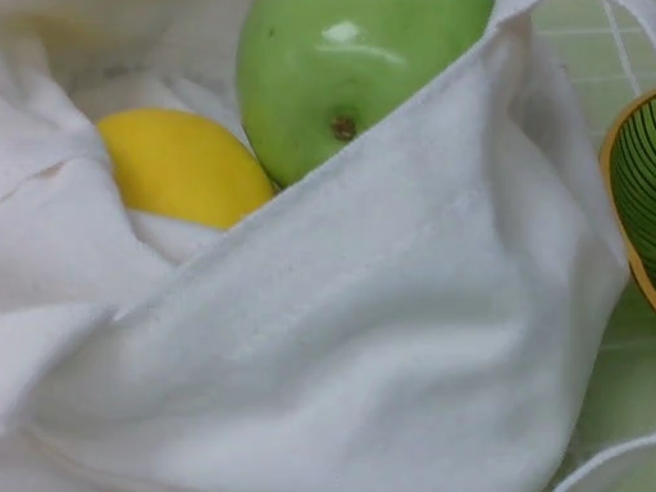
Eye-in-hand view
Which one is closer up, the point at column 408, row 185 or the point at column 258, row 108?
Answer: I'd say the point at column 408, row 185.
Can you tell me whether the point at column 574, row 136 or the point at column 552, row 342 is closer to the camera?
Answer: Going with the point at column 552, row 342.
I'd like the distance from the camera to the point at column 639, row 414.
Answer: Close to 11.8 inches.
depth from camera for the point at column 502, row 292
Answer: The point at column 502, row 292 sits about 9.5 inches away.
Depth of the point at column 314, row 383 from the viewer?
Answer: Close to 9.5 inches.
